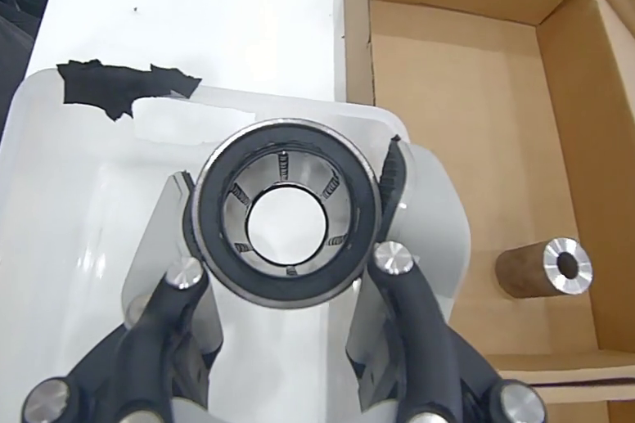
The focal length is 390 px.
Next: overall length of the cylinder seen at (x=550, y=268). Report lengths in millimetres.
63 mm.
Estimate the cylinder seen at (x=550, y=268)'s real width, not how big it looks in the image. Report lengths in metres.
0.037 m.
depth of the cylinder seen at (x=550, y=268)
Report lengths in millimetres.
253 mm.
